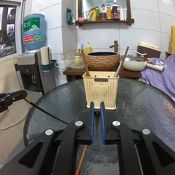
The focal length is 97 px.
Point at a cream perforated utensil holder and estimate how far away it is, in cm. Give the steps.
Position in the image: (101, 89)
Edge pixels: (85, 89), (116, 90)
Span in pixels = √((116 − 85)² + (90 − 89)²) = 31 px
Physical span ≈ 13.2 cm
Depth = focal length × physical span / span in pixels = 97 × 13.2 / 31 = 41.3 cm
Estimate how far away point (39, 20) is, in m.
0.73
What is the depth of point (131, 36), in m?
1.16
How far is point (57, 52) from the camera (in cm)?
100.0
